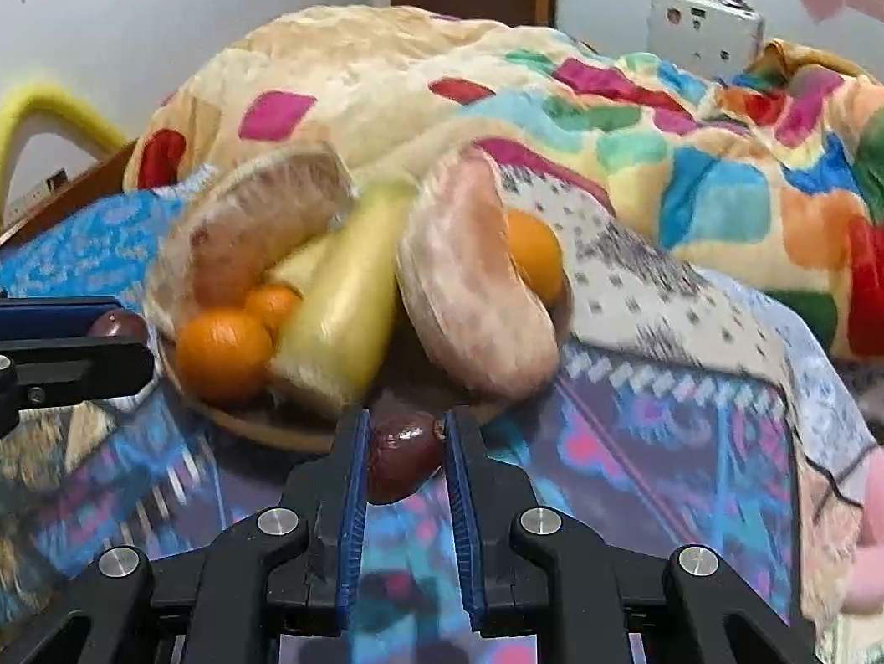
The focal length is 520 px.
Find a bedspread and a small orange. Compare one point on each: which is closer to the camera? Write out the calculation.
Bedspread: at (808, 182), depth ≈ 43.2 cm
Small orange: at (222, 349), depth ≈ 17.4 cm
Comparison: 17.4 < 43.2
Closer to the camera: small orange
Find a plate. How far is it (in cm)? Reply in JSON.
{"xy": [408, 383], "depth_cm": 19.4}
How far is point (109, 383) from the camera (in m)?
0.13
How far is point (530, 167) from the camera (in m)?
0.41
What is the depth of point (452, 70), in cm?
67.1
